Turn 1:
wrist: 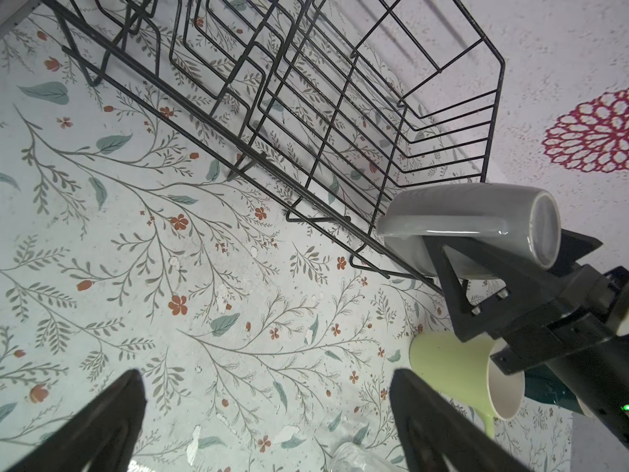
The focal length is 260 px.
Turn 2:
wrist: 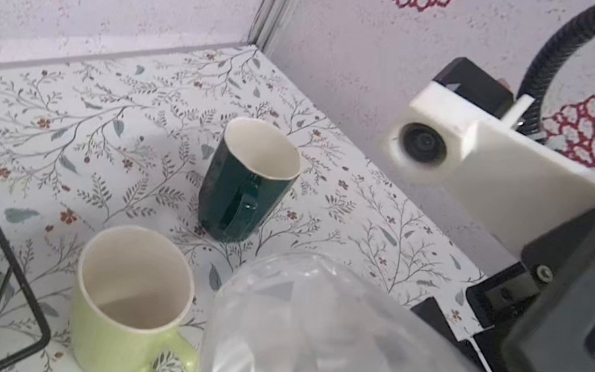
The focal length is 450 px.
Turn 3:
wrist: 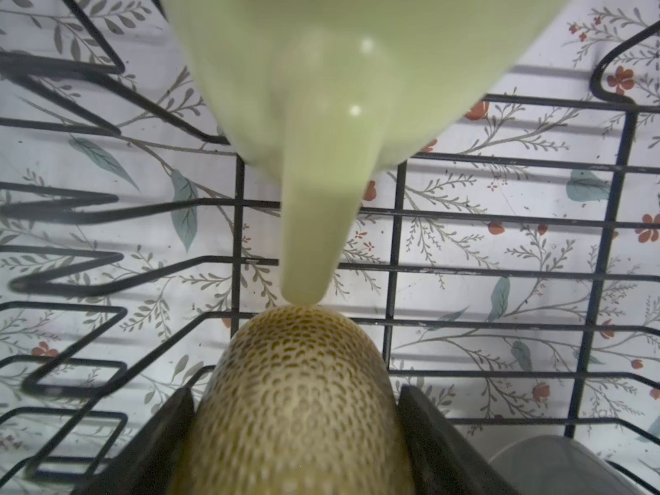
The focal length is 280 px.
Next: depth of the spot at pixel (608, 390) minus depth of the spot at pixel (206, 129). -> With the spot at pixel (206, 129) set to zero depth, the spot at pixel (608, 390) sits at 5.7 cm.
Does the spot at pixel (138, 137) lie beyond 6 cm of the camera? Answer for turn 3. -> yes
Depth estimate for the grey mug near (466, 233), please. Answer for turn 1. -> The estimated depth of the grey mug near (466, 233) from the camera is 21.0 cm.
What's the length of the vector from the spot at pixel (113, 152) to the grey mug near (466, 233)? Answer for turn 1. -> Going straight from the spot at pixel (113, 152) to the grey mug near (466, 233) covers 30.1 cm.
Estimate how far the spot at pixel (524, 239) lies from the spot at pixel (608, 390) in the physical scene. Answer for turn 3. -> The segment joining the spot at pixel (608, 390) and the spot at pixel (524, 239) has a length of 11.0 cm.
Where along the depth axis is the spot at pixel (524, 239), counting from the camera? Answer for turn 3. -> The spot at pixel (524, 239) has a depth from the camera of 17.5 cm.
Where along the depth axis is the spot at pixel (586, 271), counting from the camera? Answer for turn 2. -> The spot at pixel (586, 271) is at a depth of 13.3 cm.
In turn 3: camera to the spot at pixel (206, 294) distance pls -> The spot at pixel (206, 294) has a depth from the camera of 15.3 cm.
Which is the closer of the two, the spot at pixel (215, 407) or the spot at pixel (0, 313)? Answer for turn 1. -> Comparing how far the spot at pixel (215, 407) and the spot at pixel (0, 313) are from the camera, the nearer is the spot at pixel (0, 313).
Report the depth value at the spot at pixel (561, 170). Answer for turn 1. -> The image puts the spot at pixel (561, 170) at a depth of 59.2 cm.
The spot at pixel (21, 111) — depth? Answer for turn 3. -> The spot at pixel (21, 111) has a depth from the camera of 12.6 cm.
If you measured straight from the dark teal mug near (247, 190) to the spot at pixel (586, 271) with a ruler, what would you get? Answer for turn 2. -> The Euclidean distance from the dark teal mug near (247, 190) to the spot at pixel (586, 271) measures 32.2 cm.
